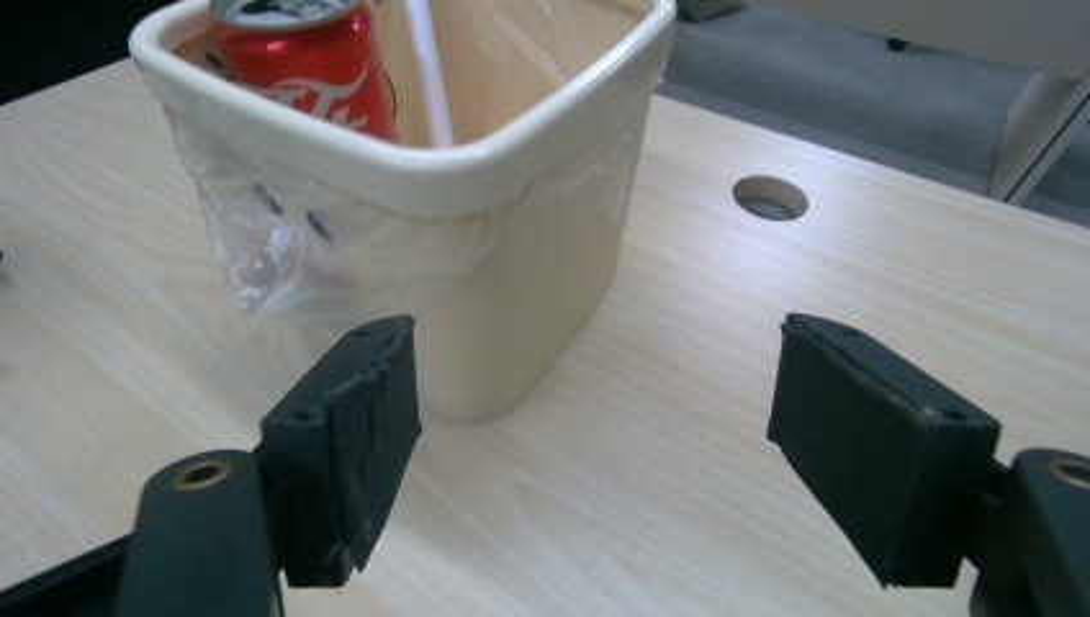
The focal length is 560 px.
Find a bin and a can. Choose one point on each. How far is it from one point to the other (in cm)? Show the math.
Bin: at (515, 320), depth: about 21.8 cm
Can: at (309, 65), depth: about 19.7 cm
Offset in the image plane: about 11.6 cm
Depth offset = 21.8 - 19.7 = 2.1 cm
Total distance = sqrt(offset in the image plane^2 + depth offset^2) = sqrt(11.6^2 + 2.1^2) = 11.8 cm
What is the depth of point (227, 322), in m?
0.300
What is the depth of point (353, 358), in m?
0.082
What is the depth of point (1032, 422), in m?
0.264
